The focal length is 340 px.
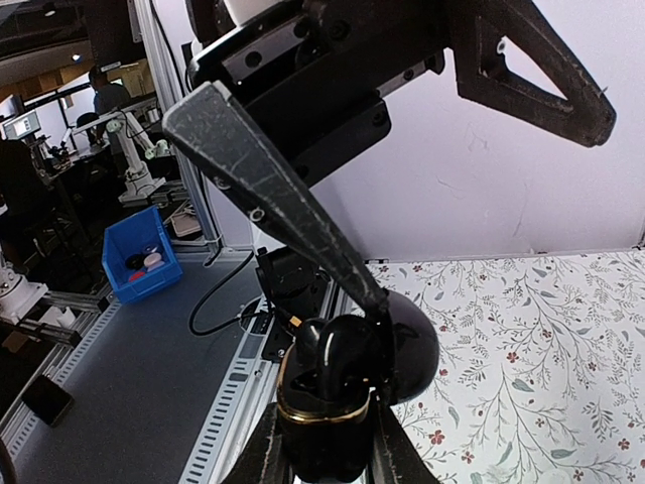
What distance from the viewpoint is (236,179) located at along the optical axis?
79mm

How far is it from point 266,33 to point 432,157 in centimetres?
54.8

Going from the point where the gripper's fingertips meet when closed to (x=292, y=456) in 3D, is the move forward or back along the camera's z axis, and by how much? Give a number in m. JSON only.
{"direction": "back", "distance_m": 0.022}

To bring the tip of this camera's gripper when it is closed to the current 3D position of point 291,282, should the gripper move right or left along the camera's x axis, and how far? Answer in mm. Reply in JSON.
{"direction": "left", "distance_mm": 45}

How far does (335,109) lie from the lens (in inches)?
5.02

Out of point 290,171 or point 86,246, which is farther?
point 86,246

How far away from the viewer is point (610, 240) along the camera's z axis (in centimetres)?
59.3

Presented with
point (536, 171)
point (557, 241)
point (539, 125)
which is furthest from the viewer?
point (557, 241)

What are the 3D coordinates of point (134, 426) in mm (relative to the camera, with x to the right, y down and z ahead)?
(-281, 275, 405)

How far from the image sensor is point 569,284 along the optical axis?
49.8 cm

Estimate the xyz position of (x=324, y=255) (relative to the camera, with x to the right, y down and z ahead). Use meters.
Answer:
(0.000, 0.003, 0.073)

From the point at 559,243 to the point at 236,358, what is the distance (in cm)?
68.7

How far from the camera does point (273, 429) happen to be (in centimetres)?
7.6

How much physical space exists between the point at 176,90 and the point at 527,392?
0.774 m

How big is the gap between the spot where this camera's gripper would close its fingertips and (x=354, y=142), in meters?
0.102

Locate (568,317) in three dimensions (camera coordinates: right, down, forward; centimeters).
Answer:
(39.0, 12.2, 44.2)

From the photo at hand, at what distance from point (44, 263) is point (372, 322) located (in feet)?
10.894

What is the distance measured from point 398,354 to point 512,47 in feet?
1.955

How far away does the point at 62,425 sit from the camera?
39.8cm

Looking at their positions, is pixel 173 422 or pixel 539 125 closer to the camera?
pixel 539 125

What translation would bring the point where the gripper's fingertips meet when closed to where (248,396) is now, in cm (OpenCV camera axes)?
(-10.7, 16.6, 34.6)

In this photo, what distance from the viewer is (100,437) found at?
38.5 centimetres

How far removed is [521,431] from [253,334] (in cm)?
42.4

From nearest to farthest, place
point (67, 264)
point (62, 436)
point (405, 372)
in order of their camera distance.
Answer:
point (405, 372) < point (62, 436) < point (67, 264)

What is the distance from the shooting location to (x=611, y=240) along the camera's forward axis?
1.945ft

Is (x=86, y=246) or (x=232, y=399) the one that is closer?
(x=232, y=399)

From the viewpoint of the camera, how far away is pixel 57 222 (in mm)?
2500
